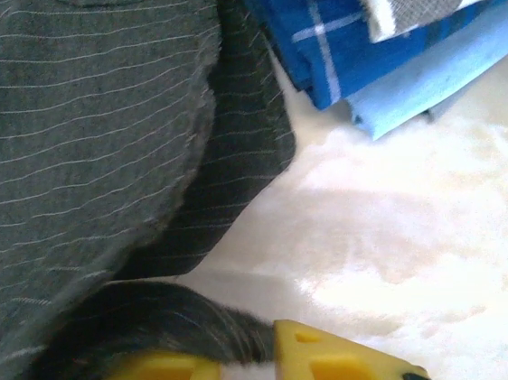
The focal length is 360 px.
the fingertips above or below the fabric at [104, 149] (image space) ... below
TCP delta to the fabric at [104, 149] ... 0.067 metres to the left, 0.024 metres up and 0.088 metres forward
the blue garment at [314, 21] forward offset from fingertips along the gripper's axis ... 0.074 metres
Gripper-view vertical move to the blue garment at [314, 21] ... up
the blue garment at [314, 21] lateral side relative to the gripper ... right
